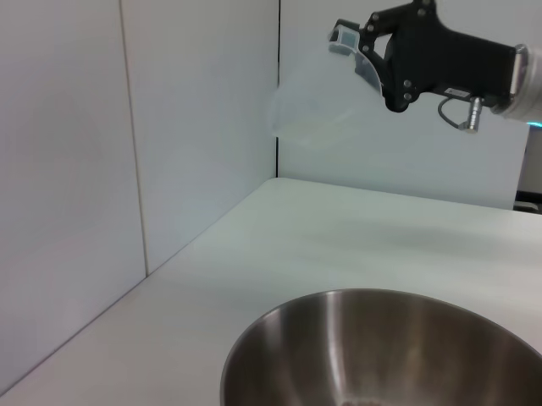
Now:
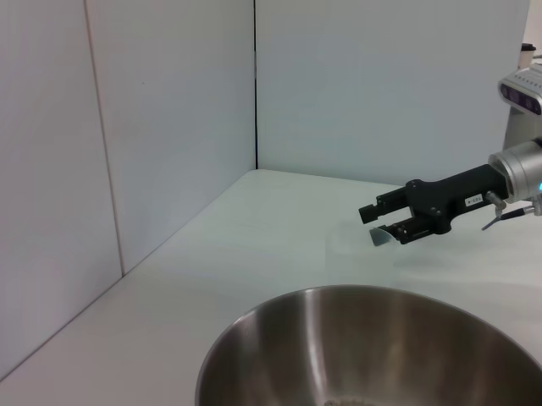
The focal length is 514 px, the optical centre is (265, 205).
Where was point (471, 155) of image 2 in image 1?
[490, 168]
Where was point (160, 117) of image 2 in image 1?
[187, 123]
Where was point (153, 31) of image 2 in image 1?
[184, 41]
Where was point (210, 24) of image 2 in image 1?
[237, 35]
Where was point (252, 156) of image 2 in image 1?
[273, 164]
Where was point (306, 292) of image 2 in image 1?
[328, 294]
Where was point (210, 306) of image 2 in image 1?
[231, 307]
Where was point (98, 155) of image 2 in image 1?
[129, 158]
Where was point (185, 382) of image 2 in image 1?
[207, 379]
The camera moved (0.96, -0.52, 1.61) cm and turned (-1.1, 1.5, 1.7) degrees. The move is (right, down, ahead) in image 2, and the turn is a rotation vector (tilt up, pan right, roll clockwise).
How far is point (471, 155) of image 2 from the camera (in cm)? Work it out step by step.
Match in image 1: (490, 168)
Lens distortion: small
Without the rotation = (490, 168) rotated by (1.1, -1.5, -1.7) degrees = (473, 152)
Parallax in y = 152 − 155 = -3 px, too small to triangulate
Depth ≈ 79.2 cm
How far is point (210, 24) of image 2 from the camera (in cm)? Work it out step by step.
Match in image 1: (237, 35)
Lens distortion: small
Without the rotation = (237, 35) rotated by (1.1, -1.5, -1.7) degrees = (218, 25)
Parallax in x = 218 − 210 = 8 px, too small to triangulate
Depth ≈ 69.1 cm
